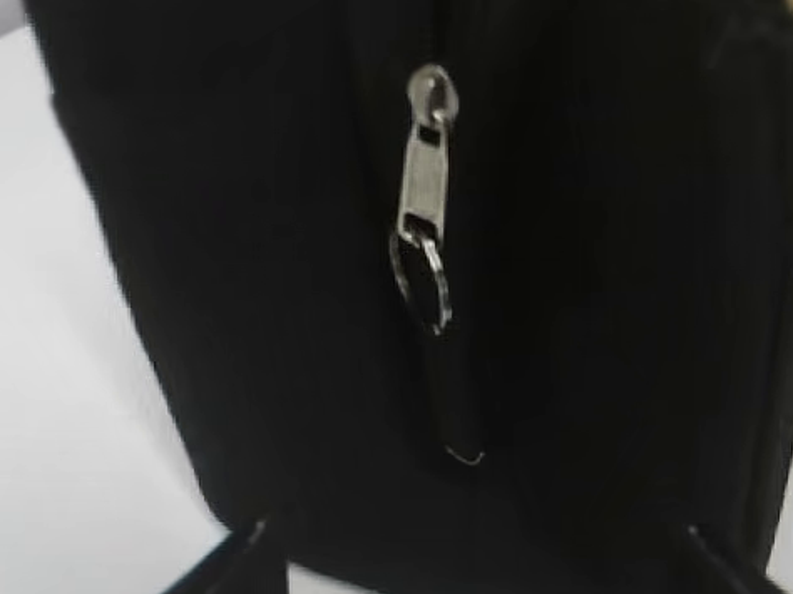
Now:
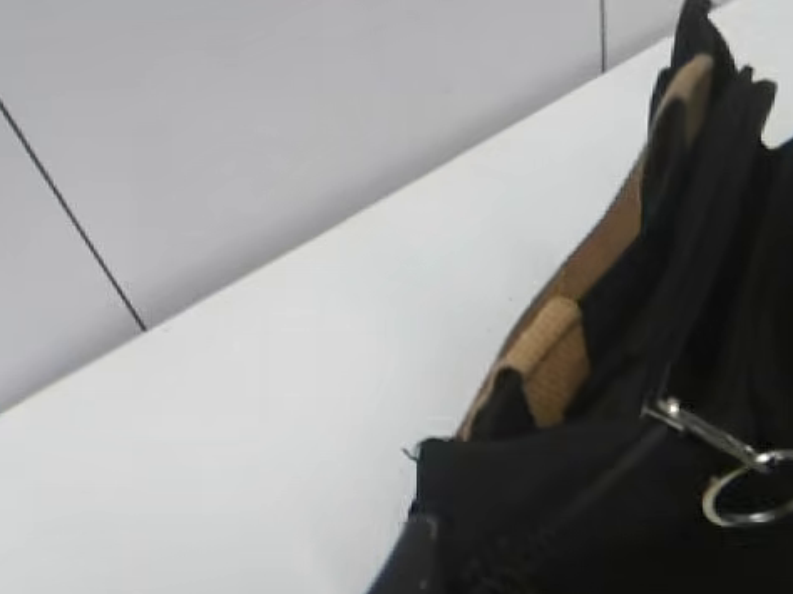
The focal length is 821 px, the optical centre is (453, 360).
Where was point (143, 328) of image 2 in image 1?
out of view
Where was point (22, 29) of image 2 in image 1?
out of view
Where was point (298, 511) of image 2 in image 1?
[10, 262]
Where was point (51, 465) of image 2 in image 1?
out of view
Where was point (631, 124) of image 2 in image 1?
out of view
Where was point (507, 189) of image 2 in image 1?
out of view
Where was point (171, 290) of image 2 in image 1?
out of view
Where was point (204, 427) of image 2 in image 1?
out of view
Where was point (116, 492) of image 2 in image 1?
out of view
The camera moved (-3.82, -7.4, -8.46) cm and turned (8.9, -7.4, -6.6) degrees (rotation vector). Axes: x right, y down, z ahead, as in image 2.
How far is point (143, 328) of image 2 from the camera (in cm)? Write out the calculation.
Same point in image 1: out of view, so can't triangulate
Depth: about 48.8 cm
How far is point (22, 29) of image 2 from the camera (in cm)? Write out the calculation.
Same point in image 1: out of view, so can't triangulate
Depth: about 35.8 cm
